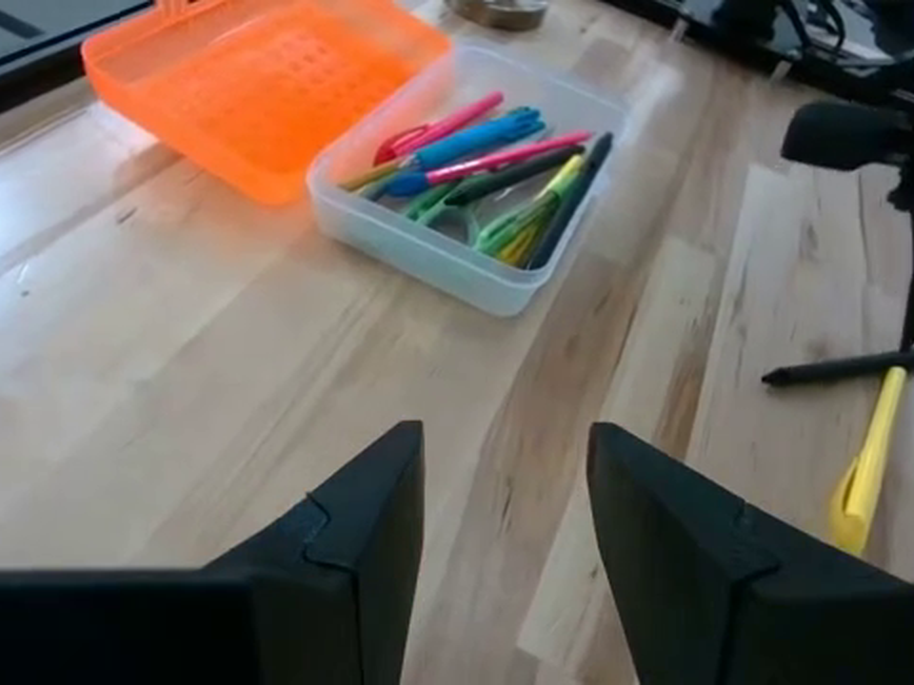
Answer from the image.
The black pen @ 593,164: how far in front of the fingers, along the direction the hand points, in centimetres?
29.8 cm
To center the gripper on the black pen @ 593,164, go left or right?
right
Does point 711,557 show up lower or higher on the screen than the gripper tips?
lower
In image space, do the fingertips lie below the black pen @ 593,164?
yes
